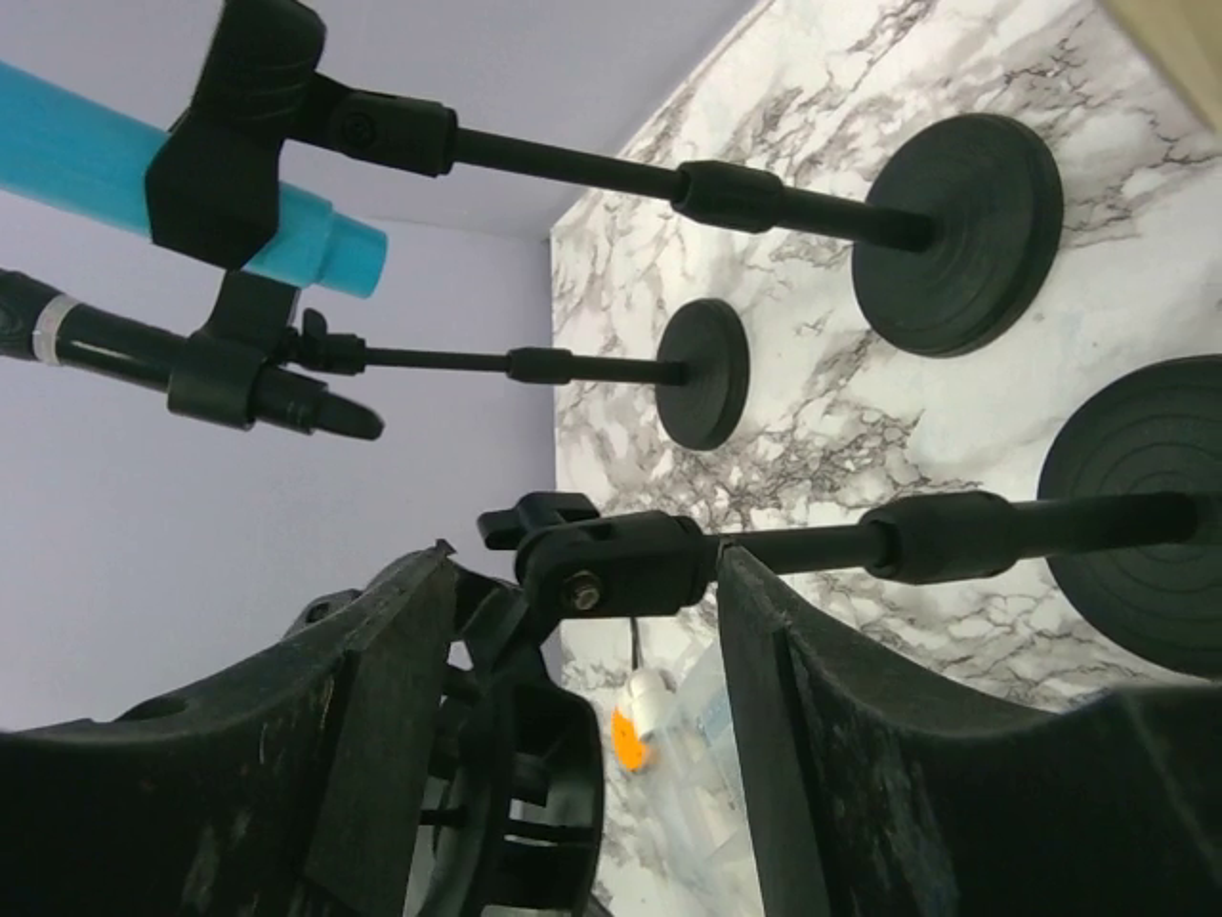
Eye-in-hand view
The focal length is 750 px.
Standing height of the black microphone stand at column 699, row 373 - 0.276 m
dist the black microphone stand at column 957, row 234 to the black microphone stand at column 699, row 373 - 0.223 m
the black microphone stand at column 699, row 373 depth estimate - 0.530 m
